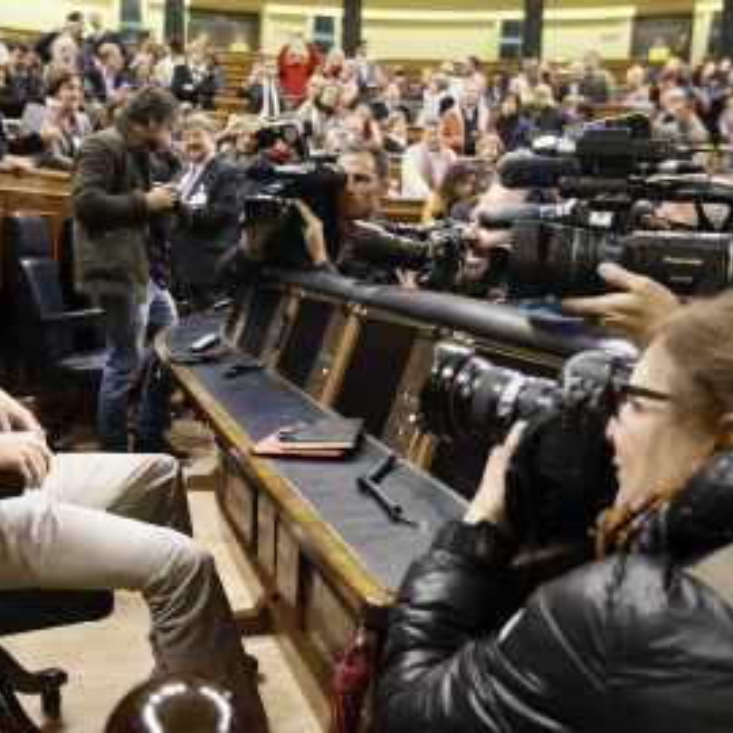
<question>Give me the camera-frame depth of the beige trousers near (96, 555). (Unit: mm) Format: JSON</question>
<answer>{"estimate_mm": 1599}</answer>
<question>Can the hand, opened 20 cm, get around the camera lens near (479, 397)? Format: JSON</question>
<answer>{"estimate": true}</answer>
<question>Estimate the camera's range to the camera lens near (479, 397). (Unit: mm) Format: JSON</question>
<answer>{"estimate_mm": 1334}</answer>
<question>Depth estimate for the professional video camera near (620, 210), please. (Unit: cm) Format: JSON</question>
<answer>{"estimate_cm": 163.9}</answer>
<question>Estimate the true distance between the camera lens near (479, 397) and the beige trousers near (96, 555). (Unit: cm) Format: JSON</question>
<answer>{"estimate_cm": 65.6}</answer>
